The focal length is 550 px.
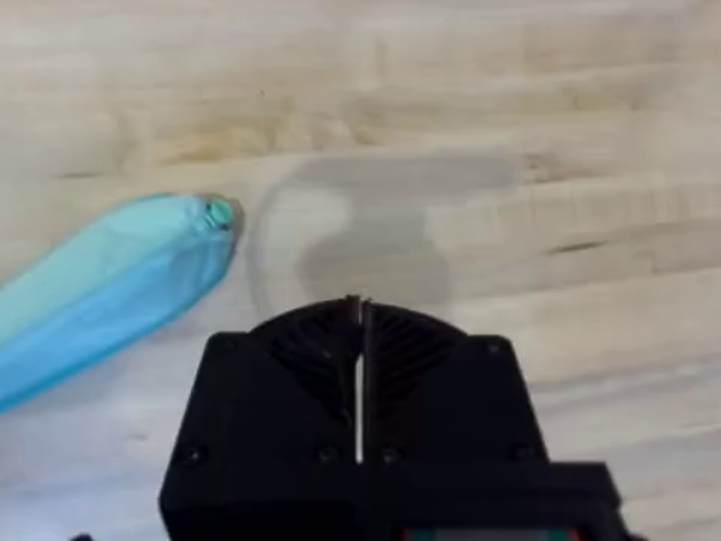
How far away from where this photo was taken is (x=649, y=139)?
1.555 ft

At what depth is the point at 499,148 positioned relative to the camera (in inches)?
18.04

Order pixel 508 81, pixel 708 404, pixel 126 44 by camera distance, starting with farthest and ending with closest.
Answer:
pixel 708 404 → pixel 508 81 → pixel 126 44

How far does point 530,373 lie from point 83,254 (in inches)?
14.18

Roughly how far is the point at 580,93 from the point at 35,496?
54.9 centimetres

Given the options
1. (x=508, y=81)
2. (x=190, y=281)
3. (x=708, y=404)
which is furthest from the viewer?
(x=708, y=404)

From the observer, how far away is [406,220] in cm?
45.2

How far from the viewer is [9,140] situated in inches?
16.20

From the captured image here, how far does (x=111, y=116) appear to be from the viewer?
16.52 inches

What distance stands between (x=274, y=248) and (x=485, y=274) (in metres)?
0.177

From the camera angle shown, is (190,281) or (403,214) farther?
(403,214)

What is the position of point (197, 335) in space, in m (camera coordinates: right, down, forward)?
(-0.130, 0.052, 0.437)

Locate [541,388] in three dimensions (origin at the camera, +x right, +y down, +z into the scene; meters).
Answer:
(0.155, 0.101, 0.476)

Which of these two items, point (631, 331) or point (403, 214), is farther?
point (631, 331)

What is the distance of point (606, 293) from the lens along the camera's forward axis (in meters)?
0.477

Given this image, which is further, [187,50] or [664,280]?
[664,280]

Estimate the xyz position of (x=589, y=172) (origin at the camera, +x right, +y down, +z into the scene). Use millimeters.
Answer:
(195, -84, 469)

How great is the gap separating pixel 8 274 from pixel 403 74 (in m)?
0.346

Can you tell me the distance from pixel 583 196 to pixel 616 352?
0.139m

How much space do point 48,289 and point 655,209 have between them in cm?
47.6

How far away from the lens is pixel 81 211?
0.420 metres

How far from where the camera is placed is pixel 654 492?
19.47 inches

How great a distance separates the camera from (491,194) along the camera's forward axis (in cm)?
46.0
